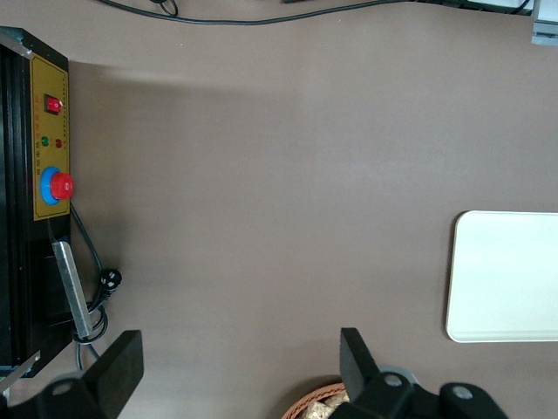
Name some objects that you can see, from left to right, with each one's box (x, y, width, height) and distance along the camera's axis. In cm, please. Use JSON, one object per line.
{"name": "brown wicker basket", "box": [282, 383, 63, 36], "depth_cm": 60.3}
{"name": "white rectangular tray", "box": [446, 211, 112, 131], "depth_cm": 65.2}

